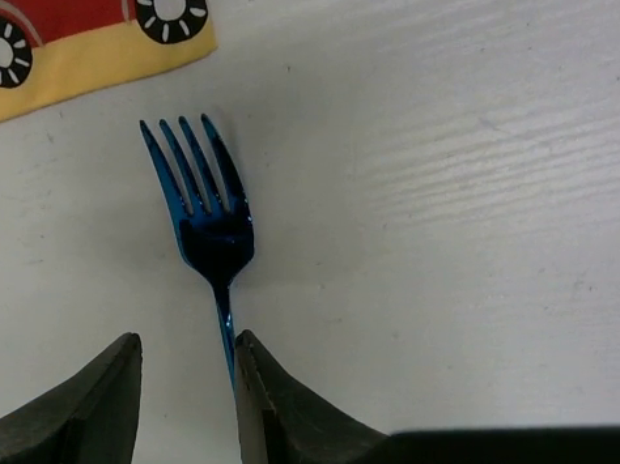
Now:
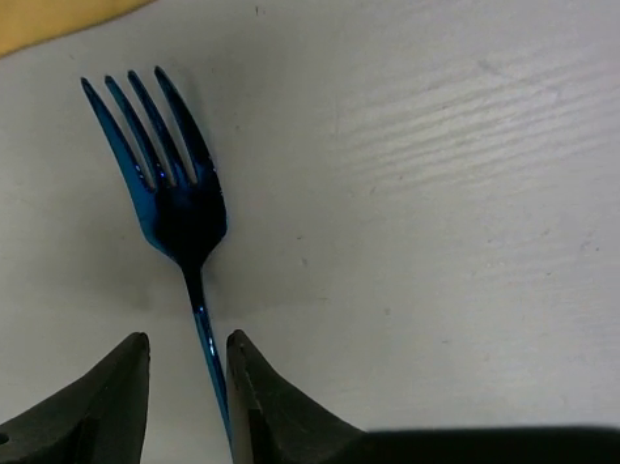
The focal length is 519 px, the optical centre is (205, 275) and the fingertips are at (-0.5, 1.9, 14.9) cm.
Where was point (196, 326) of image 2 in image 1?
[222, 340]
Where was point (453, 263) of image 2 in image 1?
[456, 294]
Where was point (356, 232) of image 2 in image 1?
[369, 261]
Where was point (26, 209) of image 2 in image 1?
[80, 226]
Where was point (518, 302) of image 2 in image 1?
[518, 333]
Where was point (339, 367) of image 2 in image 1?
[352, 385]
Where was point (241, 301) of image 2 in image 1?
[264, 318]
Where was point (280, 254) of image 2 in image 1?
[300, 277]
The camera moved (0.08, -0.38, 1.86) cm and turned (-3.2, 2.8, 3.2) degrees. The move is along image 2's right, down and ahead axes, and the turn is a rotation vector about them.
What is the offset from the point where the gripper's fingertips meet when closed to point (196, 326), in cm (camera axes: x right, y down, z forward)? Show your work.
Same point in image 1: (222, 340)
Lens distortion: small
Without the rotation = (222, 340) rotated by (3.2, -2.8, -3.2) degrees = (199, 310)
Parallax in y = 310 - 326 = -16 px
Pixels from centre = 310 - 275 = 35 px
Depth = (focal length * move down - pixels from centre * move ahead) / parallax = (519 * (-0.38) - 35 * 1.86) / (-16) = (-197.22 - 65.1) / (-16) = -262.32 / (-16) = 16.4 cm
Right of the camera = (x - centre x) * depth / focal length = (196 - 205) * 16.4 / 519 = -0.3 cm
Down from the camera = (y - centre y) * depth / focal length = (326 - 275) * 16.4 / 519 = 1.6 cm
Offset = (right, down, depth) - fingertips = (-0.3, 1.6, 16.4) - (-0.5, 1.9, 14.9) = (0.2, -0.3, 1.5) cm
Between the fingers? maybe
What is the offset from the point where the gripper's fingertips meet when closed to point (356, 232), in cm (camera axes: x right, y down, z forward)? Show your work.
Same point in image 1: (369, 261)
Lens distortion: small
Without the rotation = (369, 261) rotated by (3.2, -2.8, -3.2) degrees = (340, 224)
Parallax in x = 340 - 356 = -16 px
Pixels from centre = 340 - 205 = 135 px
Depth = (focal length * move right - pixels from centre * move ahead) / parallax = (519 * 0.08 - 135 * 1.86) / (-16) = (41.52 - 251.1) / (-16) = -209.58 / (-16) = 13.1 cm
Right of the camera = (x - centre x) * depth / focal length = (356 - 205) * 13.1 / 519 = 3.8 cm
Down from the camera = (y - centre y) * depth / focal length = (232 - 275) * 13.1 / 519 = -1.1 cm
Offset = (right, down, depth) - fingertips = (3.8, -1.1, 13.1) - (-0.5, 1.9, 14.9) = (4.3, -3.0, -1.8) cm
Between the fingers? no
